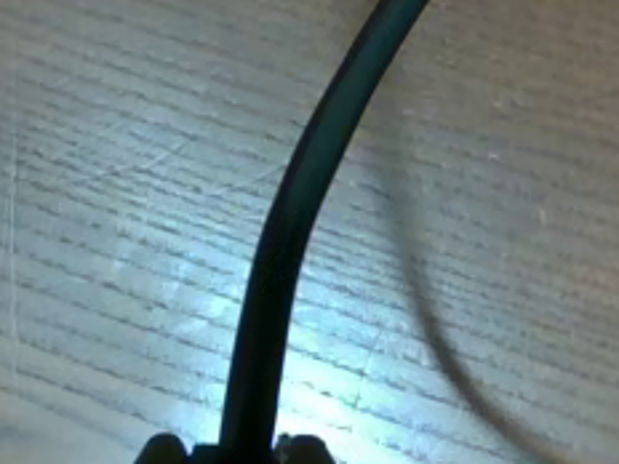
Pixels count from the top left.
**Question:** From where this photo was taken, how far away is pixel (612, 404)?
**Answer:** Approx. 0.204 meters

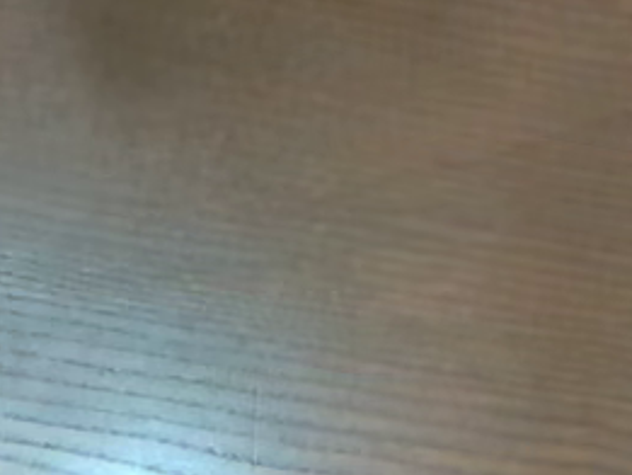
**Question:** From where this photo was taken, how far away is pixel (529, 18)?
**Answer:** Approx. 0.265 meters

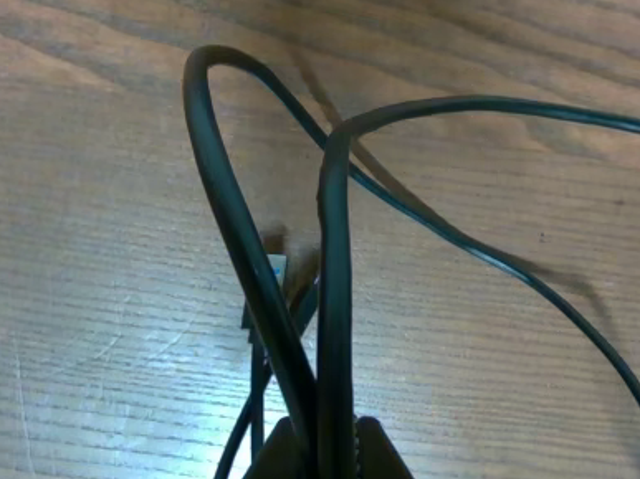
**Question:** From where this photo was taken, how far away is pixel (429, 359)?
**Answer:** Approx. 0.230 meters

